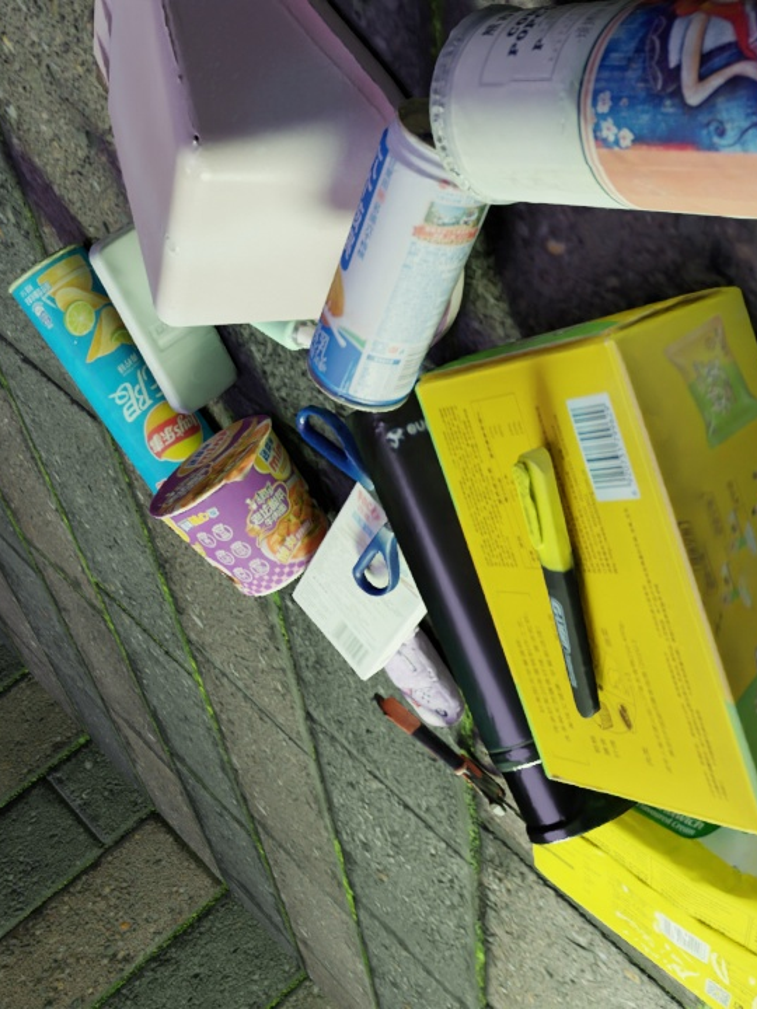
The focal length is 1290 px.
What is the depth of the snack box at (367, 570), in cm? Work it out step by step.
Edge pixels: (355, 484), (367, 678)
Physical span parallel to the image plane: about 13.3 cm
Apparent span = sqrt((367 - 355)^2 + (678 - 484)^2) = 194 px
Depth = focal length * physical span / apparent span = 1290 * 13.3 / 194 = 88.4 cm
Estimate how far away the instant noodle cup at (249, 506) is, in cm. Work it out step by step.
Edge pixels: (188, 456), (306, 567)
Physical span parallel to the image plane: about 11.9 cm
Apparent span = sqrt((306 - 188)^2 + (567 - 456)^2) = 162 px
Depth = focal length * physical span / apparent span = 1290 * 11.9 / 162 = 94.8 cm
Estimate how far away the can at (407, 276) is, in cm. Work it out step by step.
Edge pixels: (425, 106), (326, 393)
Physical span parallel to the image plane: about 13.5 cm
Apparent span = sqrt((425 - 326)^2 + (393 - 106)^2) = 304 px
Depth = focal length * physical span / apparent span = 1290 * 13.5 / 304 = 57.3 cm
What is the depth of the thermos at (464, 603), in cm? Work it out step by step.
Edge pixels: (358, 410), (584, 832)
Physical span parallel to the image plane: about 25.2 cm
Apparent span = sqrt((584 - 358)^2 + (832 - 410)^2) = 479 px
Depth = focal length * physical span / apparent span = 1290 * 25.2 / 479 = 67.9 cm
